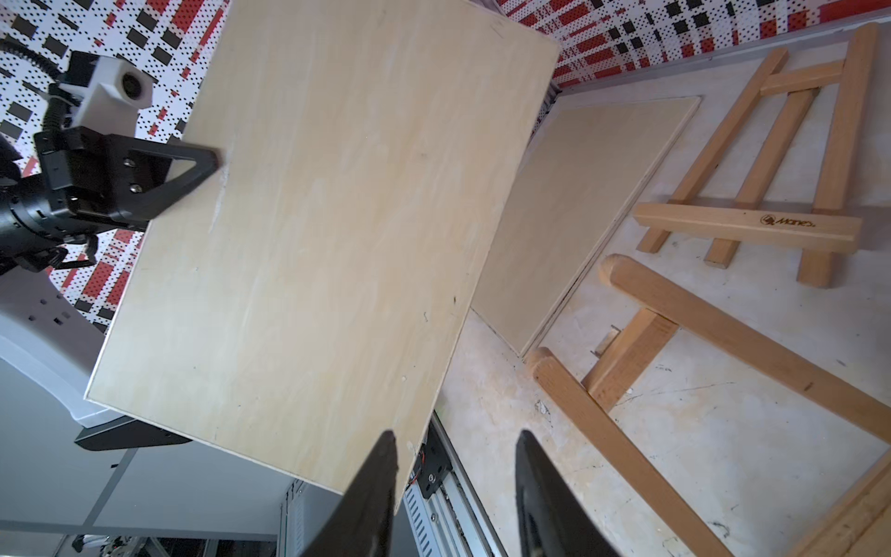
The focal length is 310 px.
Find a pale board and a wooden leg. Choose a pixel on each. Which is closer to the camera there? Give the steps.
Pale board: at (280, 345), depth ~ 26.6 cm
Wooden leg: at (648, 333), depth ~ 18.4 cm
Depths: 18.4 < 26.6
Closer to the camera: wooden leg
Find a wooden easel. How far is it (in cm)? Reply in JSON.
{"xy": [756, 227], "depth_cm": 30.9}
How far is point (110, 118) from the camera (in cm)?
28.1
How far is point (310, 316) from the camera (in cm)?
26.7
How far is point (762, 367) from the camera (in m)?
0.187
